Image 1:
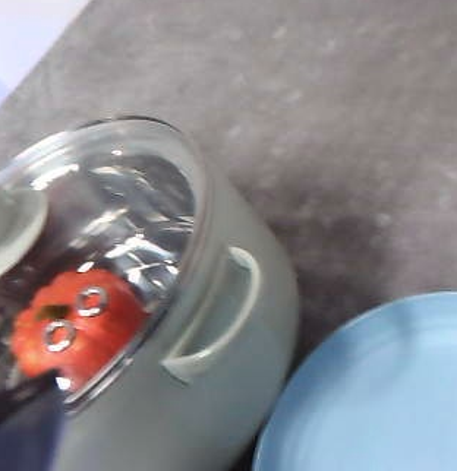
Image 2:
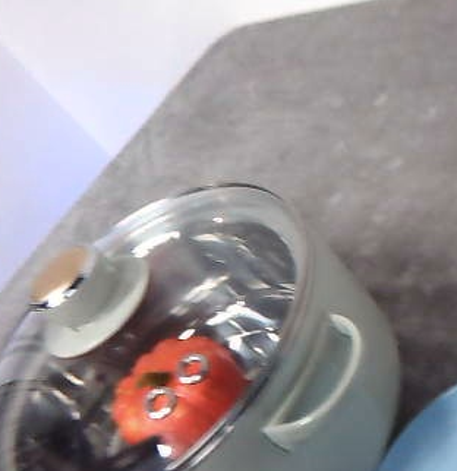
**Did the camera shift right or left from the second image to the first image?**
Right

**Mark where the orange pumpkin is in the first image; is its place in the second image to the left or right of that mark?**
Right

